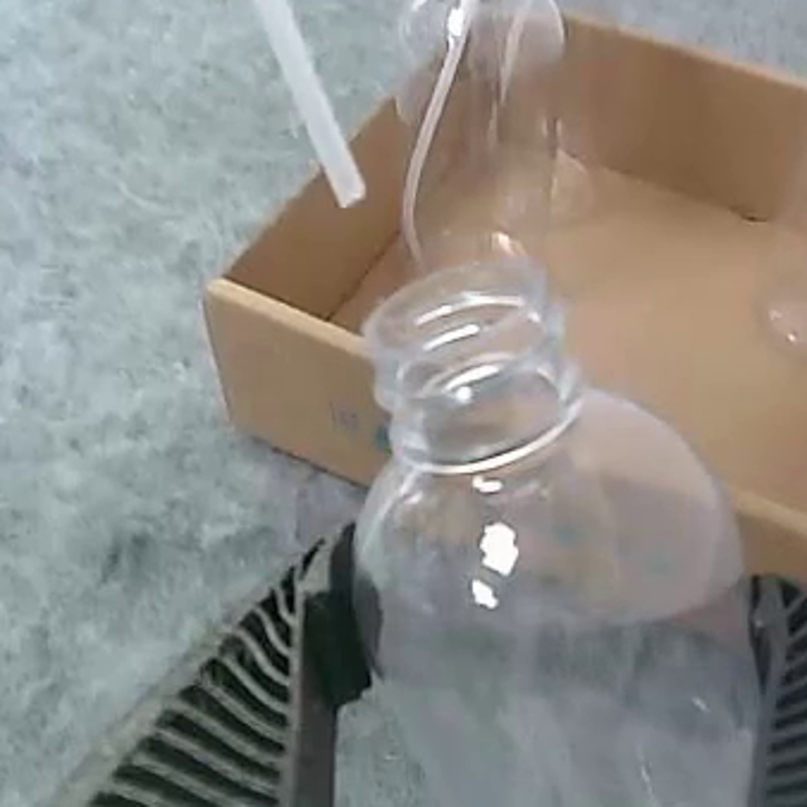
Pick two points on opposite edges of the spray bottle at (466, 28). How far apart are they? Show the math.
True size: about 4.1 cm
Opposite edges: (399, 28), (562, 28)
Size in the image = 562 - 399 = 163 px
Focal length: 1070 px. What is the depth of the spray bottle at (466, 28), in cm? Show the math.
Depth = focal length * true size / size in the image = 1070 * 4.1 / 163 = 26.9 cm
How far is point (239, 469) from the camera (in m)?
0.276
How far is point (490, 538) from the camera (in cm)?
11.6
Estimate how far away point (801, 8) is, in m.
0.447
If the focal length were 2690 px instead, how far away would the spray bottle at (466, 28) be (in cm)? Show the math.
Depth = focal length * true size / size in the image = 2690 * 4.1 / 163 = 67.7 cm
